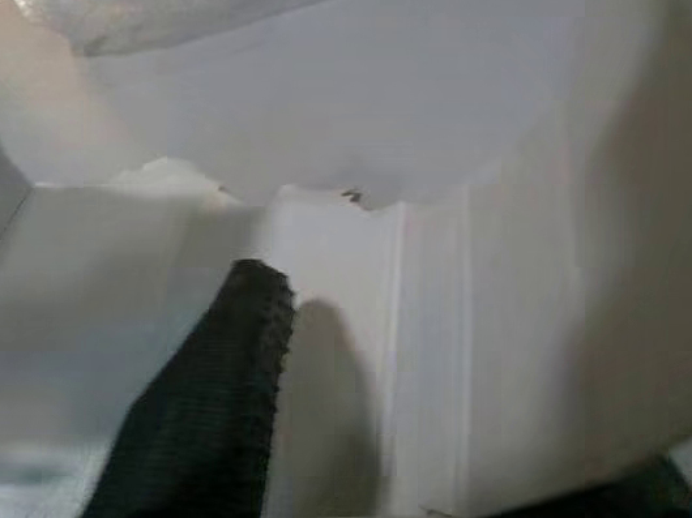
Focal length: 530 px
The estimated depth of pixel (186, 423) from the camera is six centimetres.
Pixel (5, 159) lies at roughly twenty-seven centimetres from the camera.
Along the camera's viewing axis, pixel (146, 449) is six centimetres out.
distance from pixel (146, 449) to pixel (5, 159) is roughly twenty-seven centimetres
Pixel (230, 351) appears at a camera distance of seven centimetres.
